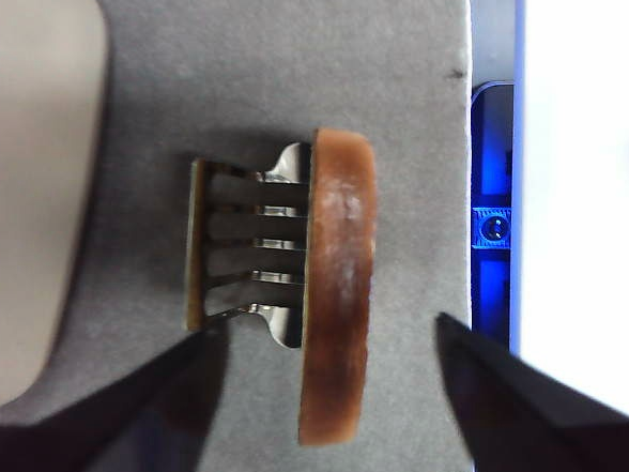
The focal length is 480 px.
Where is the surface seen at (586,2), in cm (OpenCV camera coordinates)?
(14.6, -12.5, 25.5)

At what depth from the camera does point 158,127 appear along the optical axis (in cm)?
29.0

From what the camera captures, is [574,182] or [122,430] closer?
[122,430]

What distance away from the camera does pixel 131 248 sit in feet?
0.966

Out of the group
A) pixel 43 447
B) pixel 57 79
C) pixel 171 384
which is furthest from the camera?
pixel 57 79

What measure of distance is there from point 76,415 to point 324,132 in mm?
101

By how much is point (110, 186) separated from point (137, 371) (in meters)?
0.221

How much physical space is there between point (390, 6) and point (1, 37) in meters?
0.188

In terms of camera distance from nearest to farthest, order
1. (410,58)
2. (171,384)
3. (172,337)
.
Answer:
(171,384) < (410,58) < (172,337)

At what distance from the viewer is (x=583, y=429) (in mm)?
71

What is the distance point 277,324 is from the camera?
0.280 metres

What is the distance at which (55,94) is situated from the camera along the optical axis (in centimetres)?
23.9

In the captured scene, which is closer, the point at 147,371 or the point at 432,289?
the point at 147,371

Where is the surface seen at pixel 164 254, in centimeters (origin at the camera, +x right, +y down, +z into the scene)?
(-8.9, 1.1, 29.2)

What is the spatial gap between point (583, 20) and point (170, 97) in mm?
233

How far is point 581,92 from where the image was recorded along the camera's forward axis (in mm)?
254

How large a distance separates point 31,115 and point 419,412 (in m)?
0.246

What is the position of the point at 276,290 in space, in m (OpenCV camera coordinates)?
(-0.022, 0.031, 0.279)

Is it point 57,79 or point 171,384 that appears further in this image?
point 57,79

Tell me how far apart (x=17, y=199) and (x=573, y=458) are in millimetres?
239

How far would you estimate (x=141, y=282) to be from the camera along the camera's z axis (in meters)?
0.294

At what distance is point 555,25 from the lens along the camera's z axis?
0.257 m

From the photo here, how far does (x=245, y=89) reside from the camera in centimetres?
28.1
